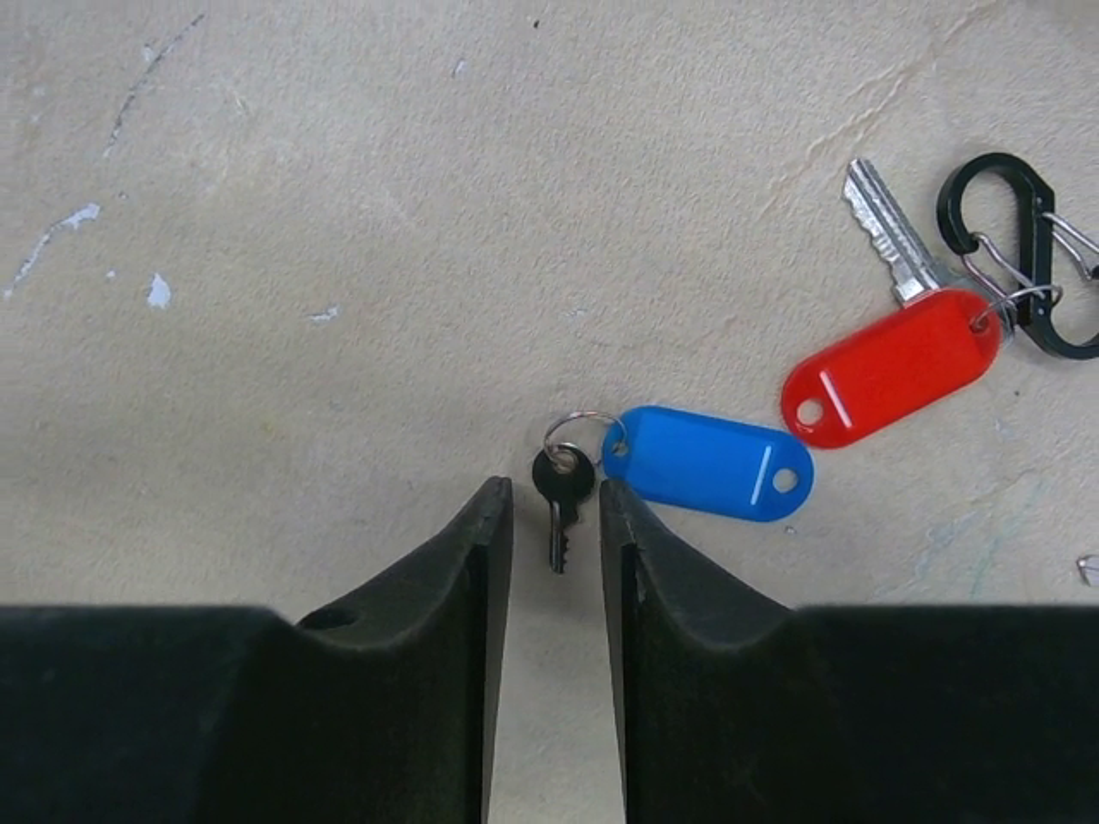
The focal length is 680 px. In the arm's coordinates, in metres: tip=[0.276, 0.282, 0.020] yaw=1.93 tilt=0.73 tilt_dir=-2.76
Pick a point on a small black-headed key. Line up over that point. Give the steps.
Small black-headed key: at (567, 481)
Going straight down, the gripper lands at: (556, 488)
Offset right in the image ~ 0.003 m
Offset up in the image ~ 0.001 m
Image right, in the arm's axes = (cos(yaw), sin(yaw)) = (cos(1.93), sin(1.93)) = (-0.352, 0.936)
Image up, in the arm's axes = (-sin(yaw), cos(yaw)) = (-0.936, -0.352)
Move = offset right * image right + offset up * image up = 0.003 * (-0.352, 0.936) + 0.001 * (-0.936, -0.352) = (-0.002, 0.002) m
New position = tip + move = (0.276, 0.282) + (-0.002, 0.002) = (0.274, 0.284) m
Distance to move = sqrt((-0.002)**2 + 0.002**2) = 0.003 m
Lined up before the move (within 0.02 m)? 0.003 < 0.02, so yes
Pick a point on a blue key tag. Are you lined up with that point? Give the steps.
Blue key tag: at (680, 459)
Going straight down, the gripper lands at: (556, 488)
Offset right in the image ~ 0.027 m
Offset up in the image ~ 0.007 m
Image right, in the arm's axes = (cos(yaw), sin(yaw)) = (cos(1.93), sin(1.93)) = (-0.352, 0.936)
Image up, in the arm's axes = (-sin(yaw), cos(yaw)) = (-0.936, -0.352)
Move = offset right * image right + offset up * image up = 0.027 * (-0.352, 0.936) + 0.007 * (-0.936, -0.352) = (-0.016, 0.023) m
New position = tip + move = (0.276, 0.282) + (-0.016, 0.023) = (0.260, 0.305) m
Distance to move = sqrt((-0.016)**2 + 0.023**2) = 0.028 m
Lined up (within 0.02 m)? 0.028 >= 0.02, so no
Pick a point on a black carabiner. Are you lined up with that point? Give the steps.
Black carabiner: at (1032, 189)
Going straight down, the gripper lands at: (556, 488)
Offset right in the image ~ 0.098 m
Offset up in the image ~ 0.064 m
Image right, in the arm's axes = (cos(yaw), sin(yaw)) = (cos(1.93), sin(1.93)) = (-0.352, 0.936)
Image up, in the arm's axes = (-sin(yaw), cos(yaw)) = (-0.936, -0.352)
Move = offset right * image right + offset up * image up = 0.098 * (-0.352, 0.936) + 0.064 * (-0.936, -0.352) = (-0.094, 0.069) m
New position = tip + move = (0.276, 0.282) + (-0.094, 0.069) = (0.182, 0.351) m
Distance to move = sqrt((-0.094)**2 + 0.069**2) = 0.117 m
Lined up (within 0.02 m)? 0.117 >= 0.02, so no
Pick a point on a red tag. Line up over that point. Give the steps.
Red tag: at (921, 352)
Going straight down, the gripper lands at: (556, 488)
Offset right in the image ~ 0.079 m
Offset up in the image ~ 0.030 m
Image right, in the arm's axes = (cos(yaw), sin(yaw)) = (cos(1.93), sin(1.93)) = (-0.352, 0.936)
Image up, in the arm's axes = (-sin(yaw), cos(yaw)) = (-0.936, -0.352)
Move = offset right * image right + offset up * image up = 0.079 * (-0.352, 0.936) + 0.030 * (-0.936, -0.352) = (-0.056, 0.063) m
New position = tip + move = (0.276, 0.282) + (-0.056, 0.063) = (0.220, 0.345) m
Distance to move = sqrt((-0.056)**2 + 0.063**2) = 0.084 m
Lined up before the move (within 0.02 m)? 0.084 >= 0.02, so no
